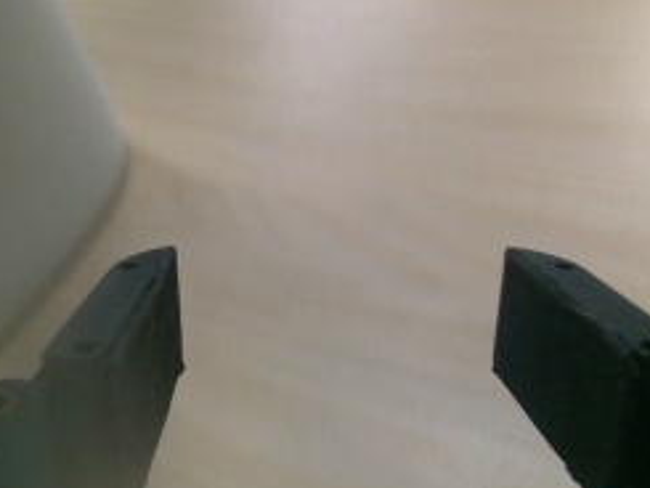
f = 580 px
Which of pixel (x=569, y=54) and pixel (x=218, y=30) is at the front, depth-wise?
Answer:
pixel (x=569, y=54)
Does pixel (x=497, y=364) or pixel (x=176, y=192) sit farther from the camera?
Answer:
pixel (x=176, y=192)
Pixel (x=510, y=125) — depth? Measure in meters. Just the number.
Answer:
0.238
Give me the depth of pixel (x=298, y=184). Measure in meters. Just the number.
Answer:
0.236
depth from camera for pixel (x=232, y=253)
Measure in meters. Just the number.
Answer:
0.219
